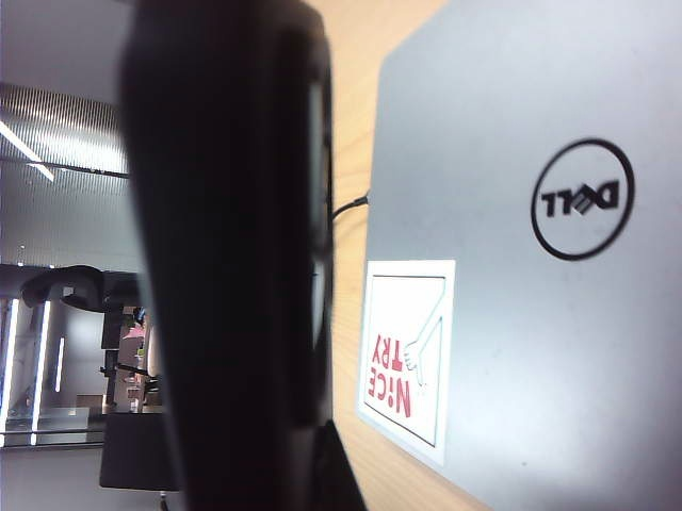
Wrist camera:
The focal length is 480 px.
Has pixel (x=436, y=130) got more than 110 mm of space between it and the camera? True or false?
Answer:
True
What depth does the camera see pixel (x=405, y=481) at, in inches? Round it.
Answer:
Maybe 11 in.
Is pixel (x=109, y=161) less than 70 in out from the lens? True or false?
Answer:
False
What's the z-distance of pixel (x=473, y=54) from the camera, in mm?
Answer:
The depth is 219 mm.
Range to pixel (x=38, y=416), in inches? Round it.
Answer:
Depth: 171 in.
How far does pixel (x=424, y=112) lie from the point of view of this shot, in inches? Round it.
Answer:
Estimated at 10 in.
